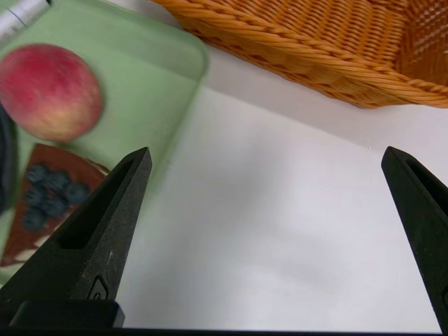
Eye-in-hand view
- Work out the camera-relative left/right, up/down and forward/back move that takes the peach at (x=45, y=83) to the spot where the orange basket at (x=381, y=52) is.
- right by 286 millimeters, then up by 62 millimeters, then forward by 104 millimeters
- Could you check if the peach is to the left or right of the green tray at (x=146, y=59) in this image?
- left
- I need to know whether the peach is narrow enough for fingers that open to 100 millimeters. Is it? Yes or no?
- yes
